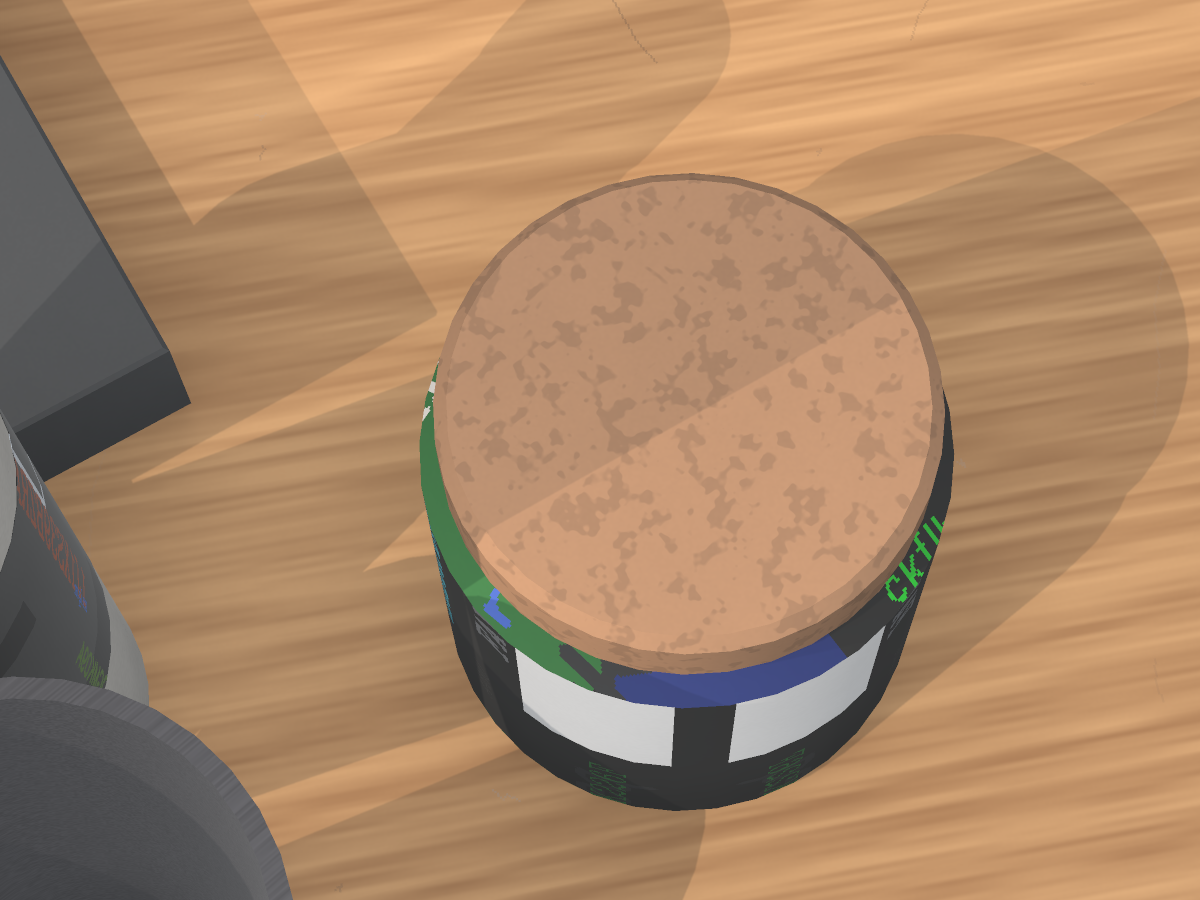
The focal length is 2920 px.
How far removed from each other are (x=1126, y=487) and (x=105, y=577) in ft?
0.59

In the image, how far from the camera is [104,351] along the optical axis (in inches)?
19.45

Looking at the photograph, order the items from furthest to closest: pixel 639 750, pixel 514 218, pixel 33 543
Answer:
pixel 514 218 → pixel 639 750 → pixel 33 543

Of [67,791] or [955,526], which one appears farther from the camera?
[955,526]

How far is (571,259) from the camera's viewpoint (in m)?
0.42

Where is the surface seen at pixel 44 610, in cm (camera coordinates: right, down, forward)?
(-7.9, 2.3, 41.6)

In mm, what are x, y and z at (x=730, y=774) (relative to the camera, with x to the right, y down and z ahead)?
(21, 52, 467)

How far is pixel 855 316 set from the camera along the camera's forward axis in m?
0.42

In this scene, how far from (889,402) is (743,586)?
3.5 centimetres

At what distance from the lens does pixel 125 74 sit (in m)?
0.54

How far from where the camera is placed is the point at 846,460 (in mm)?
414

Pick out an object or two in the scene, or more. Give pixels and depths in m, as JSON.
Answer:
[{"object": "jar", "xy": [684, 487], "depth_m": 0.413}]

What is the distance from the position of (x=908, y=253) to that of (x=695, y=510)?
5.19 inches

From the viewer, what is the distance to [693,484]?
413 mm

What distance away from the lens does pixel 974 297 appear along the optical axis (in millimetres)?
525

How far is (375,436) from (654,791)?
0.283 feet

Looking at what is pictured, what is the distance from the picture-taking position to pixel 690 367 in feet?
1.37

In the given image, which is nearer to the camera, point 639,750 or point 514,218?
point 639,750
